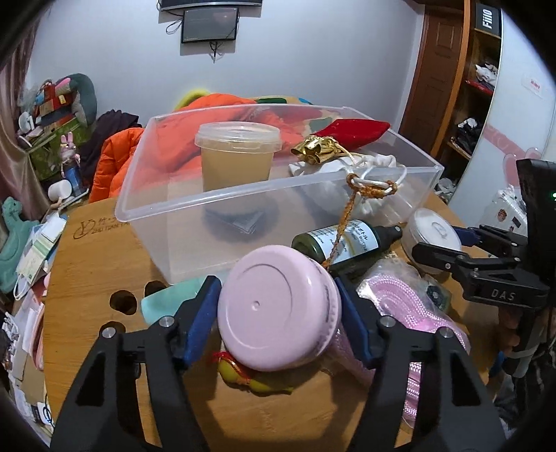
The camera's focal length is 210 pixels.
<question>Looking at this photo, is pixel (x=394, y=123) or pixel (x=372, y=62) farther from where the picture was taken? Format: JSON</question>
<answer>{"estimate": "pixel (x=394, y=123)"}</answer>
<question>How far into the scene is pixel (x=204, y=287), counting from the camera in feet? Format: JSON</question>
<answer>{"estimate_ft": 0.3}</answer>
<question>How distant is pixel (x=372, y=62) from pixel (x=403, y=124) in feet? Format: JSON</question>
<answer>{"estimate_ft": 2.7}</answer>
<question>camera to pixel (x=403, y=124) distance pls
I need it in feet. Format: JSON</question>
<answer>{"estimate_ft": 6.4}</answer>
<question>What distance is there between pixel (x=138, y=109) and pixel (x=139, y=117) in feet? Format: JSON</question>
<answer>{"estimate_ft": 0.2}</answer>
